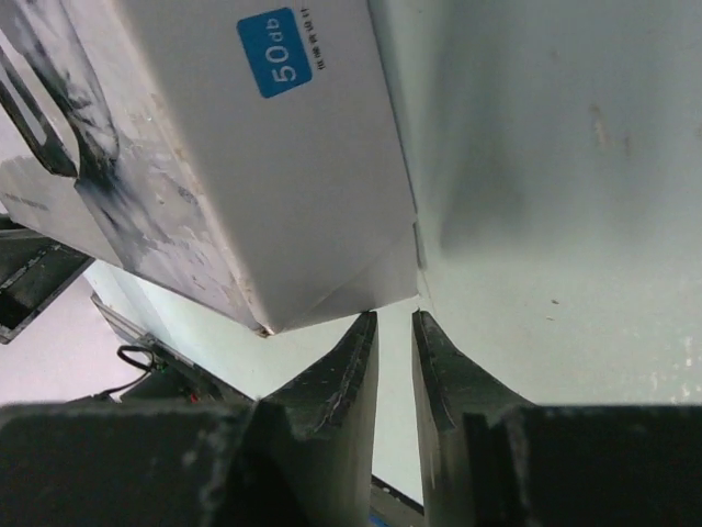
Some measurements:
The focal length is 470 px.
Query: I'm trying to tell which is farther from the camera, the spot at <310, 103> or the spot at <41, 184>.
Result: The spot at <41, 184>.
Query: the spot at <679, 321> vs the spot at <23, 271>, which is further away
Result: The spot at <23, 271>.
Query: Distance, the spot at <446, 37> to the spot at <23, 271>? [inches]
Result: 11.3 in.
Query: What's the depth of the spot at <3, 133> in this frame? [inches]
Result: 7.6 in.
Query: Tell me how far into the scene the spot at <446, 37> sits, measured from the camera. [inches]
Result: 4.3 in.
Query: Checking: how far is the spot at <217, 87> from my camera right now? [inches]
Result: 3.8 in.
